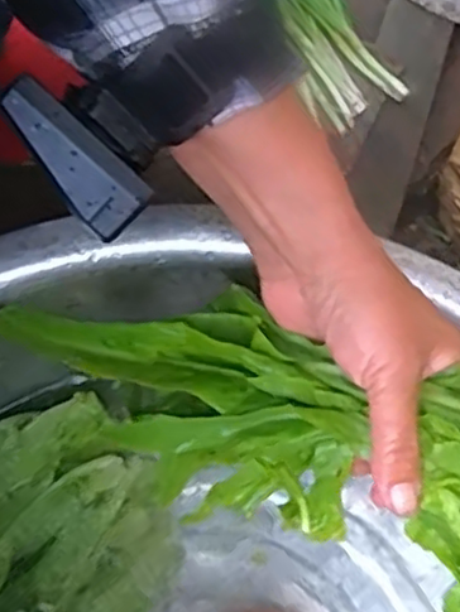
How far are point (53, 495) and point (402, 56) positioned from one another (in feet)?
1.315

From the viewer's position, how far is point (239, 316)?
384mm

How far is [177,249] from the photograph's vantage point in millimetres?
435

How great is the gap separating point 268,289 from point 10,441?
236mm

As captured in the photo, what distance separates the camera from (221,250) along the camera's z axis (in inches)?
17.07

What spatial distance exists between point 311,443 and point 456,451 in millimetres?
64

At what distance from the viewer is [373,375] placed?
1.039 feet

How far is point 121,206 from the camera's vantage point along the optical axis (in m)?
0.335

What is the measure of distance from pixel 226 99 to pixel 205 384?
129 mm

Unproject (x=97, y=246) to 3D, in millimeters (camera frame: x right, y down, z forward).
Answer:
(-69, -31, 435)

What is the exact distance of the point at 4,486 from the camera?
0.499 metres

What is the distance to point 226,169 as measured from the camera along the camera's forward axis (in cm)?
33.3

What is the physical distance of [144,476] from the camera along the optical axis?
505mm

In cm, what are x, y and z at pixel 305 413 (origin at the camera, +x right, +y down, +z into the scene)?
(3.2, 4.6, 34.4)

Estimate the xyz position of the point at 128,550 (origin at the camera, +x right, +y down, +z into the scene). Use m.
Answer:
(-0.060, 0.146, 0.484)

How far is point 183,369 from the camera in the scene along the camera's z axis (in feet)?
1.249

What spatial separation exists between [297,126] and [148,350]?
0.134 metres
